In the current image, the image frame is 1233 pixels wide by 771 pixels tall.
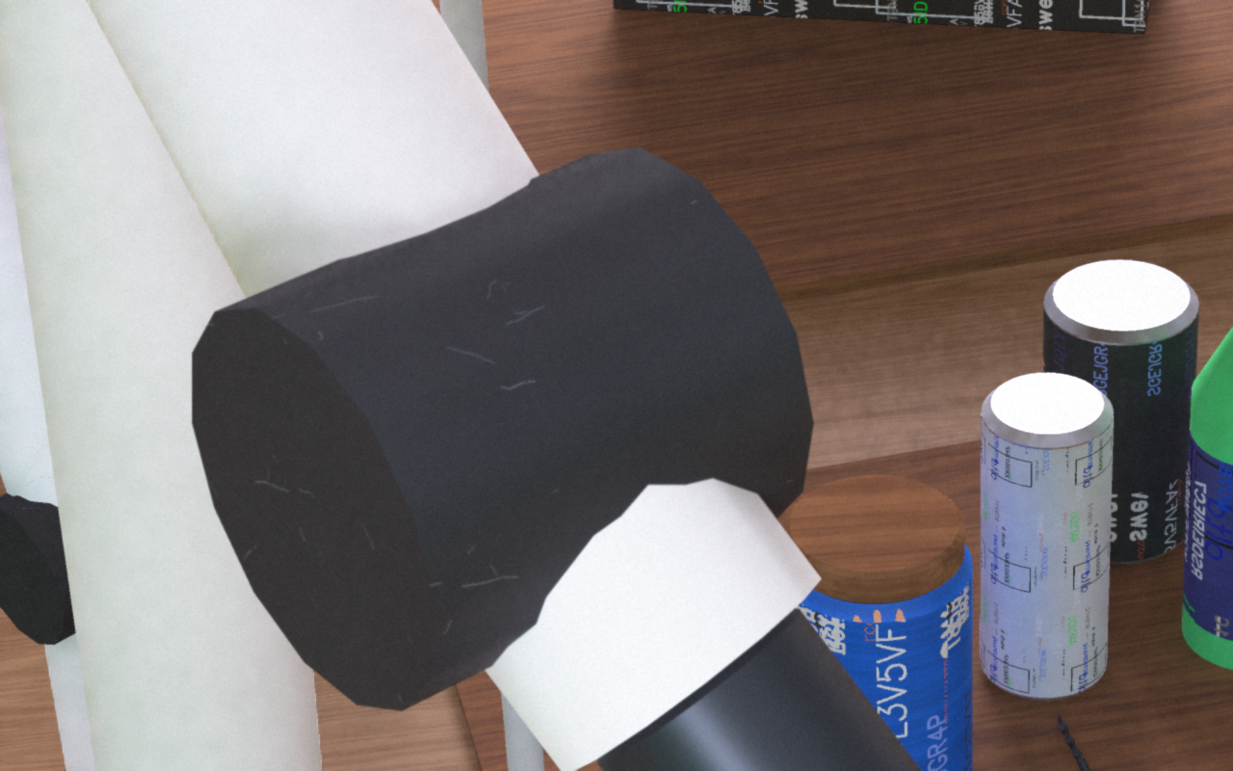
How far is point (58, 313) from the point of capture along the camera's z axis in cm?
100.0

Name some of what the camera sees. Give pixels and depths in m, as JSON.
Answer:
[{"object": "jar", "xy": [896, 605], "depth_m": 1.334}]

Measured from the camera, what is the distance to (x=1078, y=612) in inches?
56.94

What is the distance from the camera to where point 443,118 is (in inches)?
31.17

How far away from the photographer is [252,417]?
76.0 cm

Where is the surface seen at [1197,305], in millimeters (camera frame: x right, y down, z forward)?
(249, -34, 1506)

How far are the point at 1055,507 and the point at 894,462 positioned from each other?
8.66 inches

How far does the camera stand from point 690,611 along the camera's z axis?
746mm

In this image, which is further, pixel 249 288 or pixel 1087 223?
pixel 1087 223

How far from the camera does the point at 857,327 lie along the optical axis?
1744 mm

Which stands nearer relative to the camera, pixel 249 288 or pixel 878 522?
pixel 249 288

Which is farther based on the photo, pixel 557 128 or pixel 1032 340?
pixel 1032 340

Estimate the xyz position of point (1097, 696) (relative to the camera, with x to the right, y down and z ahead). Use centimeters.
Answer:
(20.1, 13.0, 147.4)

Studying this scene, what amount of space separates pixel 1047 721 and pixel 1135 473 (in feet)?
0.411

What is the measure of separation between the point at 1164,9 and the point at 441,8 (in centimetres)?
36.5

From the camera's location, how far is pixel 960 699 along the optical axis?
54.07 inches

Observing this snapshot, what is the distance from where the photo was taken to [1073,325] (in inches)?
58.82

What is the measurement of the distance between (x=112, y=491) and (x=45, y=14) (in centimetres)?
15.7
